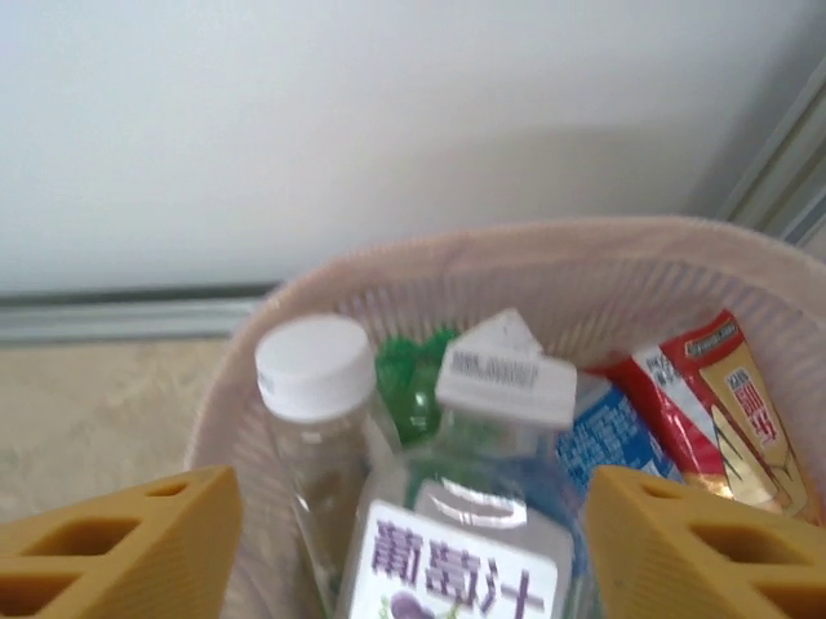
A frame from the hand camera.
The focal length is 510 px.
The horizontal offset in the image from the tool tip to the white cap located at [314, 360] is 0.033m left.
